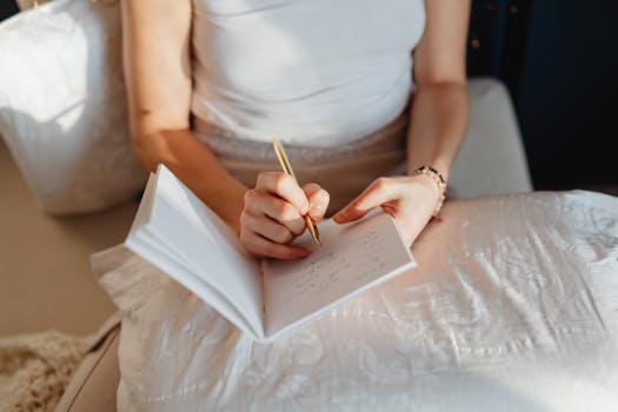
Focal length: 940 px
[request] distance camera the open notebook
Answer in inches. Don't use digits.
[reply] Thirty-four inches
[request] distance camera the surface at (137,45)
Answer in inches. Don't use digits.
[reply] Forty inches
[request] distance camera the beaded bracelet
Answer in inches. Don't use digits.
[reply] Thirty-nine inches
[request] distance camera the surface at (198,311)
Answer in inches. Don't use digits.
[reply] Thirty-four inches
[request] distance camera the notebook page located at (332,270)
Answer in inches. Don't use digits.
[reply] Thirty-two inches
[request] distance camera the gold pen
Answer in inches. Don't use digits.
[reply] Thirty-five inches
